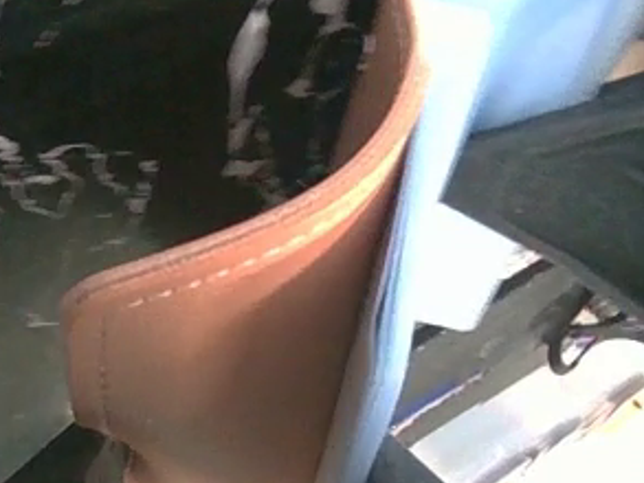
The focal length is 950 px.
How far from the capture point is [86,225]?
0.463ft

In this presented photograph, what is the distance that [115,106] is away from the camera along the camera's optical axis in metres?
0.125

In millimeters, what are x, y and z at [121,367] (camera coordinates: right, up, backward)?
(-25, -16, -116)

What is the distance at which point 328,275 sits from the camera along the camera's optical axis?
11.3 cm

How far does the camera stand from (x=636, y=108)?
167mm

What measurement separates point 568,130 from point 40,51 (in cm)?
9.9

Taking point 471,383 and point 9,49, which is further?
point 471,383

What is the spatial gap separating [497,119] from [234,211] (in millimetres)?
53

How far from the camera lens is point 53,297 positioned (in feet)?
0.493

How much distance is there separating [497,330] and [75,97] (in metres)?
0.285

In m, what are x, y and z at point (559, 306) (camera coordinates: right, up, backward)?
(0.101, -0.028, -0.416)

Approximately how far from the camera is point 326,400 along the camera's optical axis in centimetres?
13.0

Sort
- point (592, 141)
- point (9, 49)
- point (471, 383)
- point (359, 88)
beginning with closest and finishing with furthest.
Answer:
point (9, 49)
point (359, 88)
point (592, 141)
point (471, 383)

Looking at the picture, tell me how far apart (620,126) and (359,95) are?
0.049 metres

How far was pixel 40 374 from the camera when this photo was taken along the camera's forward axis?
167 mm

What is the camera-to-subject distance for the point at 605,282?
183 mm

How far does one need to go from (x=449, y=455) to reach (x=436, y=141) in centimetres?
45.7

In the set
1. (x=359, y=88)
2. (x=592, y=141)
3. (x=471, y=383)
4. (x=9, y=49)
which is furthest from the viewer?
(x=471, y=383)

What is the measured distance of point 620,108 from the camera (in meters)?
0.169

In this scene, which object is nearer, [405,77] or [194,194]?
[405,77]

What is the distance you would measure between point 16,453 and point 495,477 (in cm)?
66.8

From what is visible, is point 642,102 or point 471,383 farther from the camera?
point 471,383

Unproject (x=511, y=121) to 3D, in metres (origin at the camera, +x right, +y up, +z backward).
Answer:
(0.035, 0.022, -0.183)
